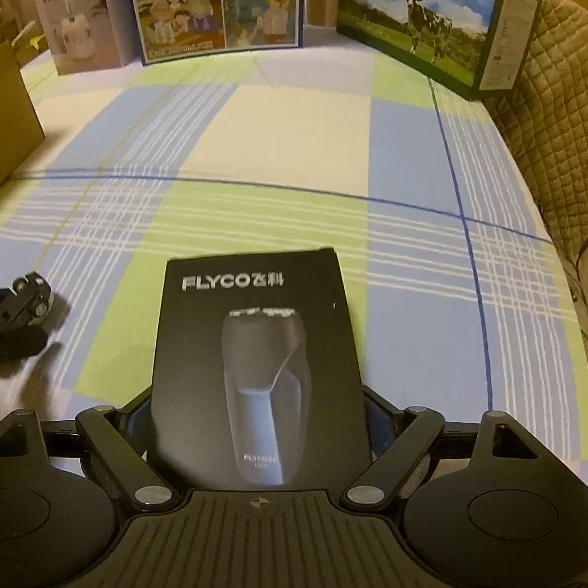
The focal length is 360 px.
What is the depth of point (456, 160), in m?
0.272
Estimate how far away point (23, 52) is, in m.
0.753
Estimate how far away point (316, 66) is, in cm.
37.5
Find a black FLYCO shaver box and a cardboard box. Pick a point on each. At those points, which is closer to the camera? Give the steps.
Black FLYCO shaver box: at (258, 400), depth ≈ 10.7 cm
Cardboard box: at (462, 25), depth ≈ 27.3 cm
Comparison: 10.7 < 27.3
Closer: black FLYCO shaver box
